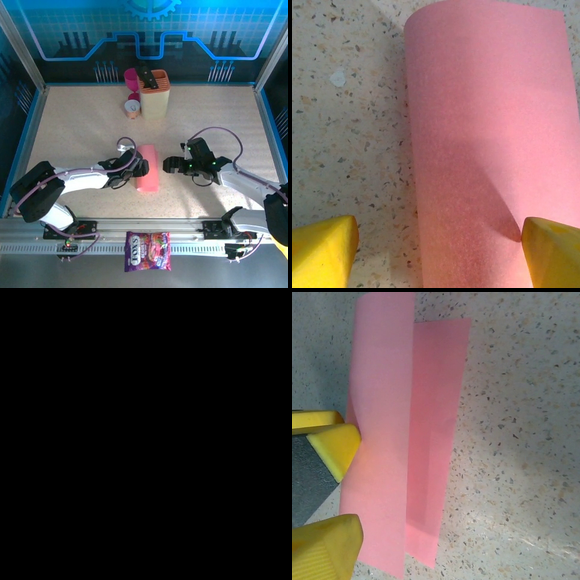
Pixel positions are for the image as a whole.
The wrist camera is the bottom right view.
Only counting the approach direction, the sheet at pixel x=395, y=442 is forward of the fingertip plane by 7.7 centimetres.
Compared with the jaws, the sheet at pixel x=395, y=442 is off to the left.
